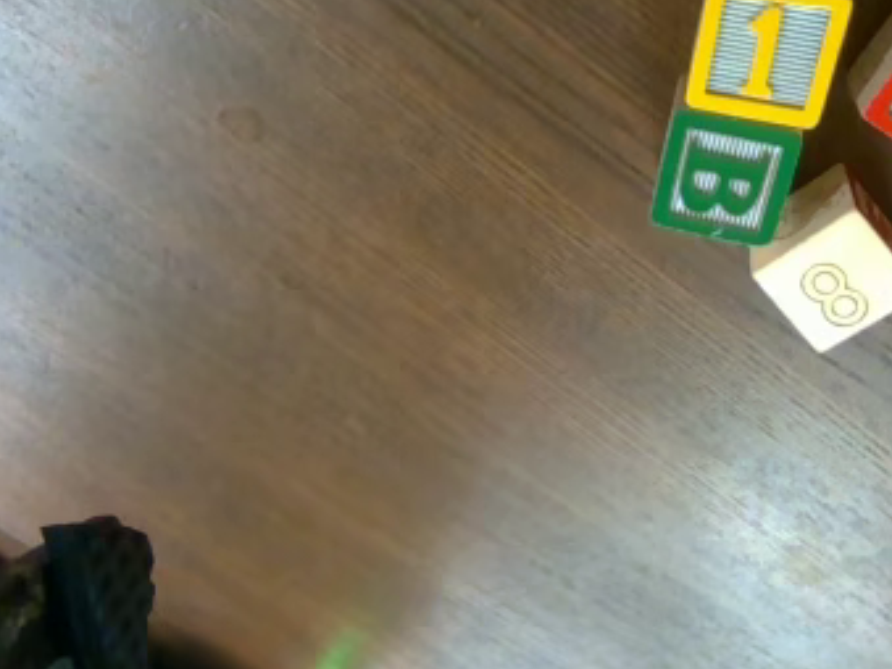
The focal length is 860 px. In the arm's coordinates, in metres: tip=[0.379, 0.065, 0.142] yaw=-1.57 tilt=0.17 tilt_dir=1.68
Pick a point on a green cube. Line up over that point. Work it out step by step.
Green cube: pixel (730, 156)
Where the gripper would land: (651, 169)
Offset right in the picture ≈ 0.018 m
Offset up in the picture ≈ 0.005 m
Picture right, in the arm's axes = (cos(yaw), sin(yaw)) = (cos(-1.57), sin(-1.57)) = (0.001, -1.000)
Picture up, in the arm's axes = (-sin(yaw), cos(yaw)) = (1.000, 0.001)
Move = offset right × picture right + offset up × picture up = 0.018 × (0.001, -1.000) + 0.005 × (1.000, 0.001) = (0.005, -0.018) m
Target = tip + move = (0.379, 0.065) + (0.005, -0.018) = (0.384, 0.047) m
Distance to move = √(0.005² + (-0.018)²) = 0.019 m
Lined up before the move (within 0.02 m)? 0.019 < 0.02, so yes
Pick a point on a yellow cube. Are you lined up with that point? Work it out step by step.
Yellow cube: pixel (774, 6)
Where the gripper would land: (651, 169)
Offset right in the picture ≈ 0.024 m
Offset up in the picture ≈ 0.040 m
Picture right, in the arm's axes = (cos(yaw), sin(yaw)) = (cos(-1.57), sin(-1.57)) = (0.001, -1.000)
Picture up, in the arm's axes = (-sin(yaw), cos(yaw)) = (1.000, 0.001)
Move = offset right × picture right + offset up × picture up = 0.024 × (0.001, -1.000) + 0.040 × (1.000, 0.001) = (0.040, -0.024) m
Target = tip + move = (0.379, 0.065) + (0.040, -0.024) = (0.419, 0.041) m
Distance to move = √(0.040² + (-0.024)²) = 0.047 m
Lined up (within 0.02 m)? 0.047 ≥ 0.02, so no
